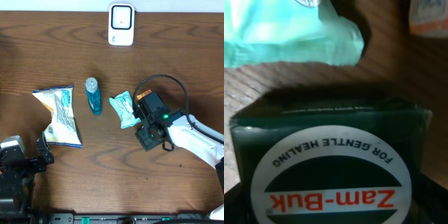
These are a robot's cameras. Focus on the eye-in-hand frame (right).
The separation between the fingertips and the dark green Zam-Buk box at (330, 155) measures 38 mm.
